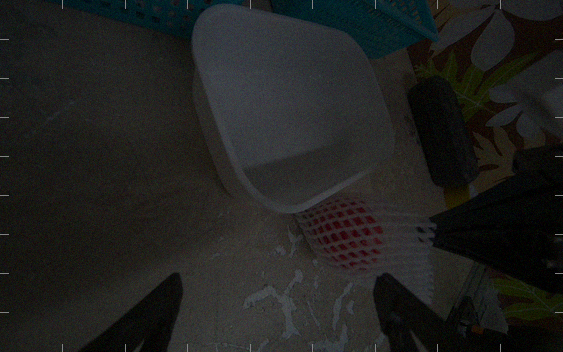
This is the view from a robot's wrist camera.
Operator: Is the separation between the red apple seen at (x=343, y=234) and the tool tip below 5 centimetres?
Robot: No.
